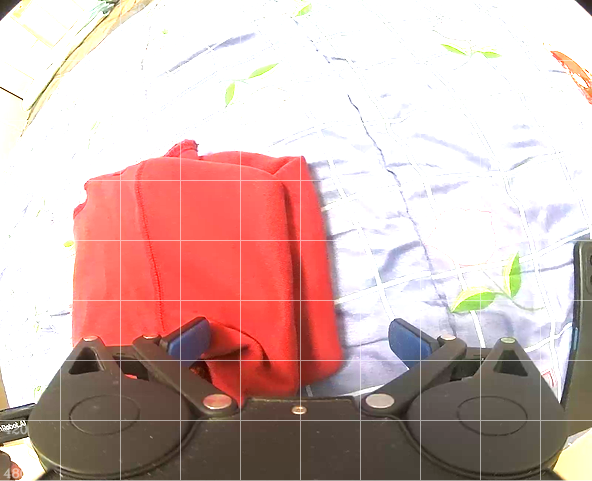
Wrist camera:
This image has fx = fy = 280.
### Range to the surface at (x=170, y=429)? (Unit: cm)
Roughly 4.4 cm

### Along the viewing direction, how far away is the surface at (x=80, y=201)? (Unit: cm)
Roughly 31.4 cm

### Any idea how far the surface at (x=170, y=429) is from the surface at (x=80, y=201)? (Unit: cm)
Roughly 43.3 cm

